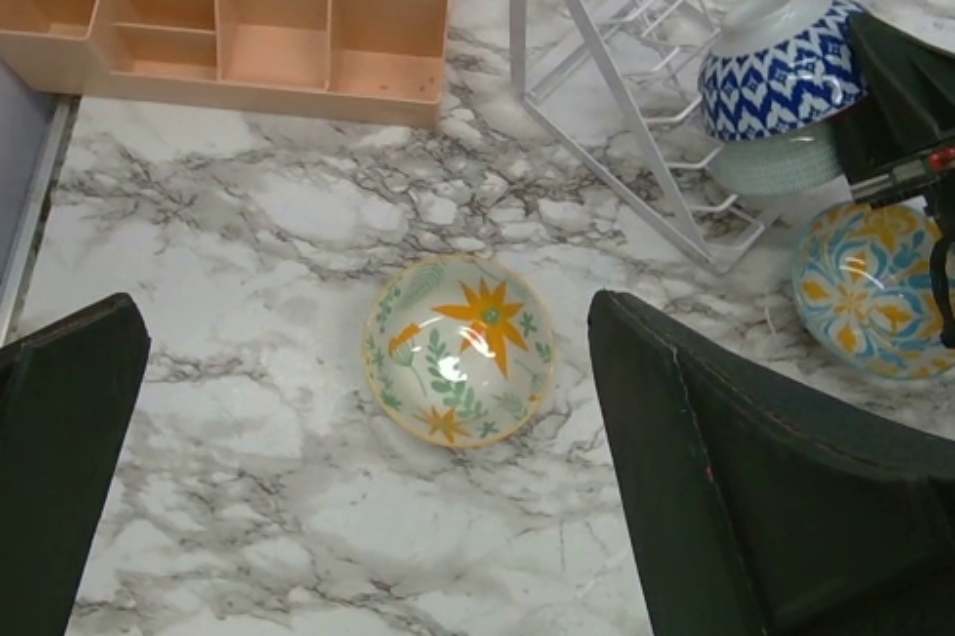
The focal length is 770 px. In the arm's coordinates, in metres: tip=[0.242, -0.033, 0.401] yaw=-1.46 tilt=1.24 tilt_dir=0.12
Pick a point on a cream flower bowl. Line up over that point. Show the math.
Cream flower bowl: at (457, 350)
Where the gripper would land: (397, 445)
Offset right in the image ≈ 0.042 m
Offset up in the image ≈ 0.063 m
Image right, in the arm's axes = (cos(yaw), sin(yaw)) = (cos(-1.46), sin(-1.46)) = (0.111, -0.994)
Image up, in the arm's axes = (-sin(yaw), cos(yaw)) = (0.994, 0.111)
Move = offset right * image right + offset up * image up = 0.042 * (0.111, -0.994) + 0.063 * (0.994, 0.111) = (0.067, -0.035) m
Target = tip + move = (0.242, -0.033) + (0.067, -0.035) = (0.309, -0.068) m
Distance to move = sqrt(0.067^2 + (-0.035)^2) = 0.076 m
Lined up to begin with (within 0.02 m)? 0.076 >= 0.02, so no
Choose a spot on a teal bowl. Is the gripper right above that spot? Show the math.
Teal bowl: at (778, 159)
Where the gripper would land: (397, 445)
Offset right in the image ≈ 0.229 m
Offset up in the image ≈ 0.155 m
Image right, in the arm's axes = (cos(yaw), sin(yaw)) = (cos(-1.46), sin(-1.46)) = (0.111, -0.994)
Image up, in the arm's axes = (-sin(yaw), cos(yaw)) = (0.994, 0.111)
Move = offset right * image right + offset up * image up = 0.229 * (0.111, -0.994) + 0.155 * (0.994, 0.111) = (0.179, -0.210) m
Target = tip + move = (0.242, -0.033) + (0.179, -0.210) = (0.421, -0.243) m
Distance to move = sqrt(0.179^2 + (-0.210)^2) = 0.276 m
Lined up (within 0.02 m)? 0.276 >= 0.02, so no
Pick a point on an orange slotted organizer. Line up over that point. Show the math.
Orange slotted organizer: at (221, 28)
Where the gripper would land: (397, 445)
Offset right in the image ≈ -0.124 m
Offset up in the image ≈ 0.283 m
Image right, in the arm's axes = (cos(yaw), sin(yaw)) = (cos(-1.46), sin(-1.46)) = (0.111, -0.994)
Image up, in the arm's axes = (-sin(yaw), cos(yaw)) = (0.994, 0.111)
Move = offset right * image right + offset up * image up = -0.124 * (0.111, -0.994) + 0.283 * (0.994, 0.111) = (0.268, 0.155) m
Target = tip + move = (0.242, -0.033) + (0.268, 0.155) = (0.510, 0.122) m
Distance to move = sqrt(0.268^2 + 0.155^2) = 0.310 m
Lined up to begin with (within 0.02 m)? 0.310 >= 0.02, so no
